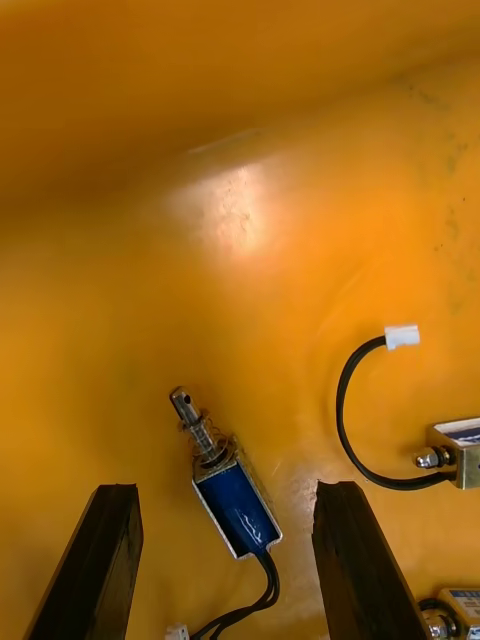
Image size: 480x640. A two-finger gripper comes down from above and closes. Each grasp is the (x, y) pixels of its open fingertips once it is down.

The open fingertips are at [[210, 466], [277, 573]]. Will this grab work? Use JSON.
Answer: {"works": false, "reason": "too_narrow"}

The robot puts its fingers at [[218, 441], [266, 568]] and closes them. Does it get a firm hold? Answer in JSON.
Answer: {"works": false, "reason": "too_narrow"}

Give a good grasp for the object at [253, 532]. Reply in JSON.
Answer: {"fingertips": [[171, 520], [306, 482]]}

